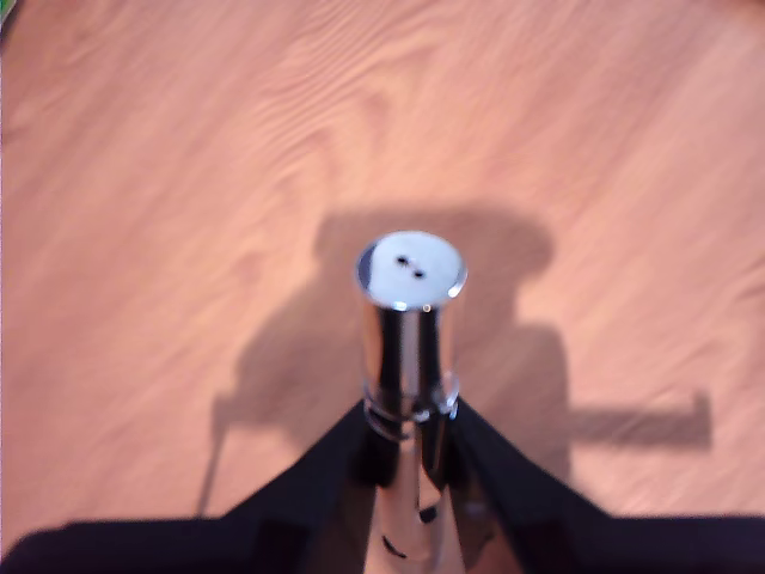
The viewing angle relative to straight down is 19°.
